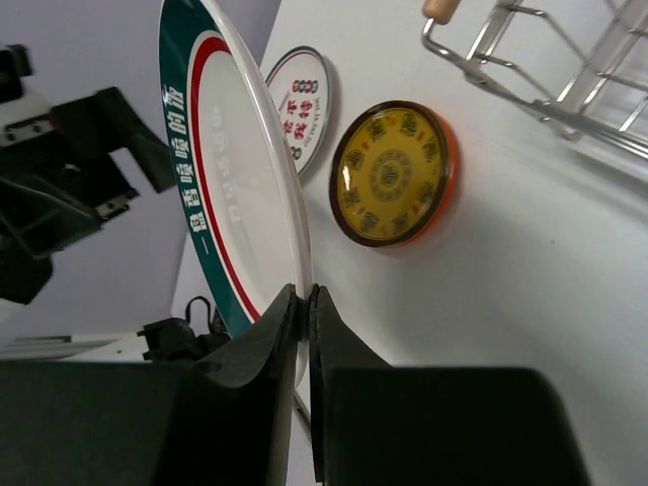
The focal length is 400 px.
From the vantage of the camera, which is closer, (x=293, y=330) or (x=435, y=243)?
(x=293, y=330)

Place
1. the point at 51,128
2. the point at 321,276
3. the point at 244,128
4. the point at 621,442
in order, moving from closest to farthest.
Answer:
the point at 244,128 → the point at 621,442 → the point at 51,128 → the point at 321,276

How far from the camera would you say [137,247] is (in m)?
0.821

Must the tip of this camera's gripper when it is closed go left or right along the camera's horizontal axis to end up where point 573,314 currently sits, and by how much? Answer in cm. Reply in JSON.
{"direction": "right", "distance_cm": 18.8}

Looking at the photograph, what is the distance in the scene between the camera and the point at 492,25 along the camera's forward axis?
0.196 m

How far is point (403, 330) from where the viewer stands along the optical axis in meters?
0.408

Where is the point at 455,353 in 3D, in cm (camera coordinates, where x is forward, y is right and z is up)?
(35.9, 11.9, -9.5)

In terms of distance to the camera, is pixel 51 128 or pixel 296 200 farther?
pixel 51 128

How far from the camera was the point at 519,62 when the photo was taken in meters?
0.331

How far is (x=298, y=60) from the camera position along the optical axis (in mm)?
590

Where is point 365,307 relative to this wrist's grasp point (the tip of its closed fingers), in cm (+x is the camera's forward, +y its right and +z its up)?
(30.4, 5.3, -5.0)

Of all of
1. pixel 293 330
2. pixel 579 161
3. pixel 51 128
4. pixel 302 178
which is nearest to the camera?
pixel 293 330

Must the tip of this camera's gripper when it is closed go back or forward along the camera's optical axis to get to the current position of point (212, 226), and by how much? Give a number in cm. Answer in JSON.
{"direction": "forward", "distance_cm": 12.2}

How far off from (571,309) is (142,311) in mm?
873

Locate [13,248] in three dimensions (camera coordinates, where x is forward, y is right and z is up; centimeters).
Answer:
(37.2, -29.5, 0.0)

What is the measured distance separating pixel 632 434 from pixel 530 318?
0.094m

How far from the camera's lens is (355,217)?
44.8cm

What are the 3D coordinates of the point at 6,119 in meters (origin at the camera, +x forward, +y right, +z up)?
(0.308, -0.250, 0.101)

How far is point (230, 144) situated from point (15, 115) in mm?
221

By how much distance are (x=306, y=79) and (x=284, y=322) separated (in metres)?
0.540

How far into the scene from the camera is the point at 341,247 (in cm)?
49.2

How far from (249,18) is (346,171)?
414mm

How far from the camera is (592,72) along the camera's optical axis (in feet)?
0.835

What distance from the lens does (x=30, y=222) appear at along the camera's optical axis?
0.949 feet

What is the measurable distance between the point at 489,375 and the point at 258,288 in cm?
20.7

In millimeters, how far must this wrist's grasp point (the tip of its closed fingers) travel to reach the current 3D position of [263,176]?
72
